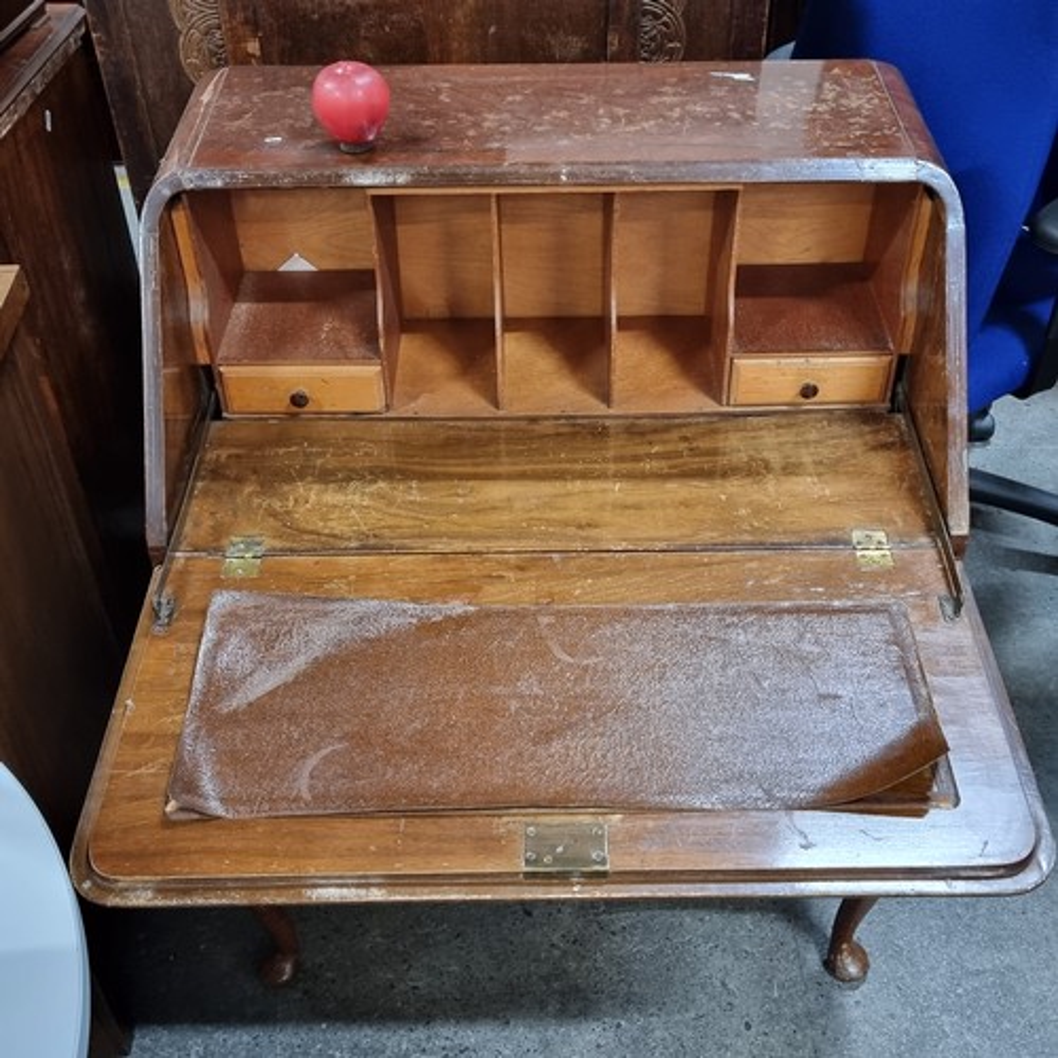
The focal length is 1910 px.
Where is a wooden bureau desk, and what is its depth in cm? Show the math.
Location: (557, 502)
Opposite edges: (151, 502), (963, 502)
Size in the image = 963 - 151 = 812 px
Physical size ≈ 74.7 cm
Distance = focal length * physical size / size in the image = 1910 * 74.7 / 812 = 175.7 cm
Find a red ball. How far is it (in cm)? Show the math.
Location: (352, 102)
Opposite edges: (339, 62), (365, 149)
Size in the image = sqrt((365 - 339)^2 + (149 - 62)^2) = 91 px
Physical size ≈ 8.1 cm
Distance = focal length * physical size / size in the image = 1910 * 8.1 / 91 = 170.0 cm
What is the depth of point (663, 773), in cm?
158.8
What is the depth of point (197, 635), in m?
1.697
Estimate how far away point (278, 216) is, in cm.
192.5
